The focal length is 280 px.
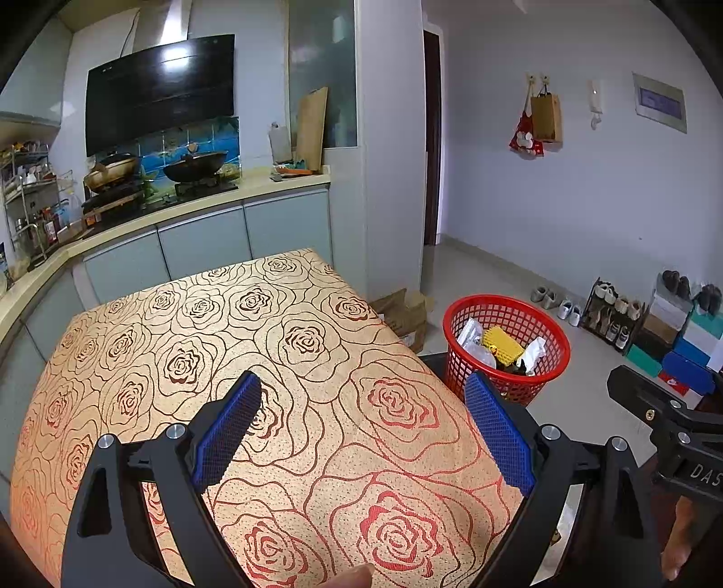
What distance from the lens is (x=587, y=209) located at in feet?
4.212

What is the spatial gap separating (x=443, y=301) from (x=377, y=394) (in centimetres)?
148.5

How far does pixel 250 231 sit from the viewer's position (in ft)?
3.416

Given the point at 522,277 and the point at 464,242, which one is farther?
the point at 464,242

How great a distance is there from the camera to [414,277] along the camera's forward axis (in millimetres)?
1297

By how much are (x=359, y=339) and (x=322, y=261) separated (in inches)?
10.38

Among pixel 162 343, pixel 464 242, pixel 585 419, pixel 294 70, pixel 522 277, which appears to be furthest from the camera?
pixel 464 242

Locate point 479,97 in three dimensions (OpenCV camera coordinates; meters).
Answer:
(0.917, -1.576, 1.585)

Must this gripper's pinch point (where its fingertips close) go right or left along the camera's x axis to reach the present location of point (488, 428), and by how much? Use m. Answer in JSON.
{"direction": "right", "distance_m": 0.047}

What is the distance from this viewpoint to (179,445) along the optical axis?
0.061m

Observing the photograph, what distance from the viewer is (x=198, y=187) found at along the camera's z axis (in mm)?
1054

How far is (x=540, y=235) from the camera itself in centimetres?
167.4

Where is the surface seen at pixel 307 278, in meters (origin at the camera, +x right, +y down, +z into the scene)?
(-0.099, -0.041, 0.508)

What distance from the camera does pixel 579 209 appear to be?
1.332 meters

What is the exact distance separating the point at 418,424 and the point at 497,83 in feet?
7.463

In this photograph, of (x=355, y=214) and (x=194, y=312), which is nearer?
(x=194, y=312)

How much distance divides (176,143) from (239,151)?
377mm

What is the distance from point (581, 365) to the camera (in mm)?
1104

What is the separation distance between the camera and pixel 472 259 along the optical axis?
7.300ft

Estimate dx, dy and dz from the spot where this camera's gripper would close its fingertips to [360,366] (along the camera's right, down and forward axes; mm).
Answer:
(0, 41, 187)

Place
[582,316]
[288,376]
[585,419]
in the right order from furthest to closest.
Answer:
[582,316] → [585,419] → [288,376]

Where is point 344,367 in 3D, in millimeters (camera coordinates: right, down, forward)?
(-20, 77, 316)

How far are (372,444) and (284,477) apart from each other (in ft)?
0.275

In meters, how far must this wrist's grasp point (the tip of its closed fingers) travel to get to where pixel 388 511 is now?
0.138

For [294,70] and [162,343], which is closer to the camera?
[162,343]

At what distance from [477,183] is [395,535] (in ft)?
7.661

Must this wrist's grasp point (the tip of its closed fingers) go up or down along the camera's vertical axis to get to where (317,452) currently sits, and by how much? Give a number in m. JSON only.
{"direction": "down", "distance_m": 0.101}
